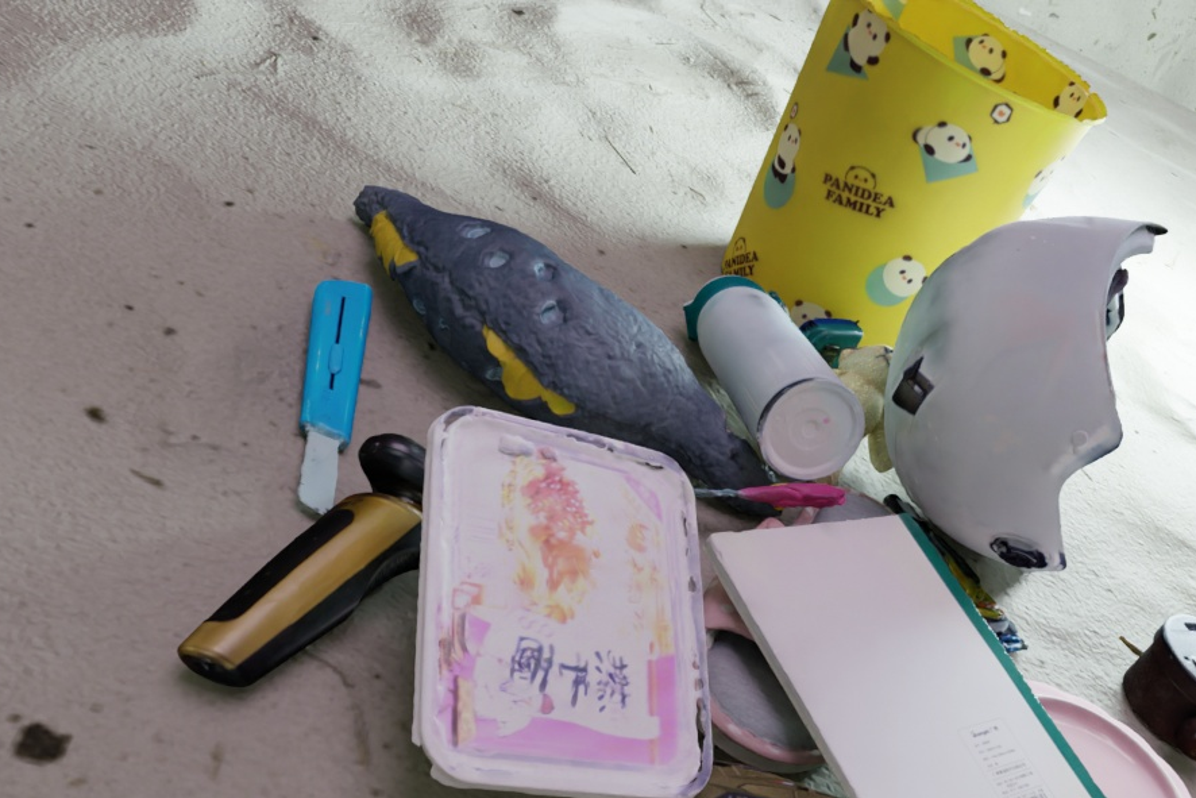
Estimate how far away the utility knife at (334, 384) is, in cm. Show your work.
Edges: (347, 280), (313, 518)
Physical size across the view ≈ 13.2 cm
Apparent size = sqrt((347 - 313)^2 + (518 - 280)^2) = 240 px
Focal length ≈ 1240 px
Distance from the camera = focal length * physical size / apparent size = 1240 * 13.2 / 240 = 68.2 cm
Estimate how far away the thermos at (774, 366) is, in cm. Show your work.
Edges: (697, 293), (842, 468)
Physical size across the view ≈ 15.3 cm
Apparent size = sqrt((842 - 697)^2 + (468 - 293)^2) = 227 px
Distance from the camera = focal length * physical size / apparent size = 1240 * 15.3 / 227 = 83.6 cm
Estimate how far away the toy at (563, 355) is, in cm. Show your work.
Edges: (354, 198), (766, 485)
Physical size across the view ≈ 30.9 cm
Apparent size = sqrt((766 - 354)^2 + (485 - 198)^2) = 502 px
Distance from the camera = focal length * physical size / apparent size = 1240 * 30.9 / 502 = 76.3 cm
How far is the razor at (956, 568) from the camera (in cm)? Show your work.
Edges: (892, 493), (1024, 650)
Physical size across the view ≈ 13.6 cm
Apparent size = sqrt((1024 - 892)^2 + (650 - 493)^2) = 205 px
Distance from the camera = focal length * physical size / apparent size = 1240 * 13.6 / 205 = 82.3 cm
